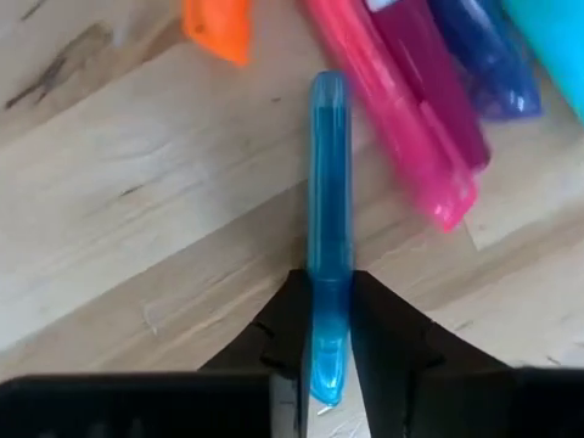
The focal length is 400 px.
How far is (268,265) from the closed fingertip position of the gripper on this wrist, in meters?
0.019

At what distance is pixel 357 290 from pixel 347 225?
0.017m

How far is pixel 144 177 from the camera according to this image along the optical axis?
0.101 meters

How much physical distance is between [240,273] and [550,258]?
93 millimetres

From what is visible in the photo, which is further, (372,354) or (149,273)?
(149,273)

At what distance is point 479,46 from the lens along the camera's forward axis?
0.095m

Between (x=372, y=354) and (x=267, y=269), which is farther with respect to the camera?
(x=267, y=269)

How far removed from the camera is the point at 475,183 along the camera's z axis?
0.102 m

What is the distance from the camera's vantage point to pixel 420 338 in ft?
0.222

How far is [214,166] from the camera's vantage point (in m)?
0.102

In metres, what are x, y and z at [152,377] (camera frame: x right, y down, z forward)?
(-0.013, 0.015, 0.036)

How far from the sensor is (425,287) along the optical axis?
0.382 feet

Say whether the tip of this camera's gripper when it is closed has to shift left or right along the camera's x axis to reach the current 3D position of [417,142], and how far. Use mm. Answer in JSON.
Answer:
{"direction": "right", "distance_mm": 19}

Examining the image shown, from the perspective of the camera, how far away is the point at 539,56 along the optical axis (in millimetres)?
96

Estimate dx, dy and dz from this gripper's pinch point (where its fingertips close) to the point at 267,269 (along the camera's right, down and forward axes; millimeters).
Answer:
(-18, -5, 1)

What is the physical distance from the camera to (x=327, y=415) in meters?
0.123

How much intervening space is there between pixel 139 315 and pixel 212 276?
0.023 m

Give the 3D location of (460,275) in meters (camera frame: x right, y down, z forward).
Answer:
(0.050, 0.017, 0.117)

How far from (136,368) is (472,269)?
4.01 inches

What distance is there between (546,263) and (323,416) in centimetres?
8.3

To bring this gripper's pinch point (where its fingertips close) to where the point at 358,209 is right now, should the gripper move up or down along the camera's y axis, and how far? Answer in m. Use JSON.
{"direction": "up", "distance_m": 0.021}

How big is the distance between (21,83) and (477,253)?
12.8 centimetres

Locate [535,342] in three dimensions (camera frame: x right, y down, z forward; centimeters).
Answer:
(7.8, 4.0, 12.5)

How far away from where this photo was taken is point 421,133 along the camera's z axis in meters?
0.095
